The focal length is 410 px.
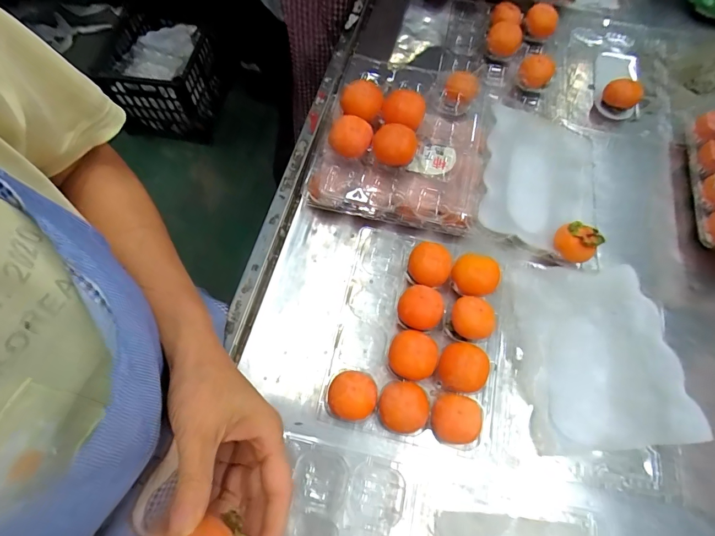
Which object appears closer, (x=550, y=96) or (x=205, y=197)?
(x=550, y=96)

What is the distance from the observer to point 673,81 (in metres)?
0.615

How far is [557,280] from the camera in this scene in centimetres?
46.9

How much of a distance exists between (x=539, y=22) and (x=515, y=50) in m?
0.066

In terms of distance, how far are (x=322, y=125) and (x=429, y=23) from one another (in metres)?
0.303

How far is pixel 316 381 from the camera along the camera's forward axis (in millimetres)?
440

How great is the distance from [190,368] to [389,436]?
228mm

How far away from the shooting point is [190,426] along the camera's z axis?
0.792ft

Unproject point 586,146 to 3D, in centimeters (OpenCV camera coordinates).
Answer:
(31.8, -16.9, 56.3)

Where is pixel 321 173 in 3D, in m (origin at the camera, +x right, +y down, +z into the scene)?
(-0.042, -0.113, 0.483)

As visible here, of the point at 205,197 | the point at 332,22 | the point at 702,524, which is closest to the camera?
the point at 702,524

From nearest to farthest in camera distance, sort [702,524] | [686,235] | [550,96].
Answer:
1. [702,524]
2. [686,235]
3. [550,96]

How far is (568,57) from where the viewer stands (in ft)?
2.126

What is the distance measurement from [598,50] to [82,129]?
725 mm

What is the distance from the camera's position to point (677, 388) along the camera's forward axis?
1.345 feet

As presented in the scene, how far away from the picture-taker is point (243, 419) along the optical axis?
0.253m

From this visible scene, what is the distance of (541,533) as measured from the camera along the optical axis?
1.251ft

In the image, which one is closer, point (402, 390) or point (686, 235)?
point (402, 390)

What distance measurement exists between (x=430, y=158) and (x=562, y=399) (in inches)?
12.21

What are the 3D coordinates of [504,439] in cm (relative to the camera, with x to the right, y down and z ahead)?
(14.9, 17.5, 41.3)

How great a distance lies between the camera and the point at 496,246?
1.594ft

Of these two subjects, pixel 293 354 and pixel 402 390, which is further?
pixel 293 354

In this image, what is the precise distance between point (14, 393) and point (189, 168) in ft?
4.992
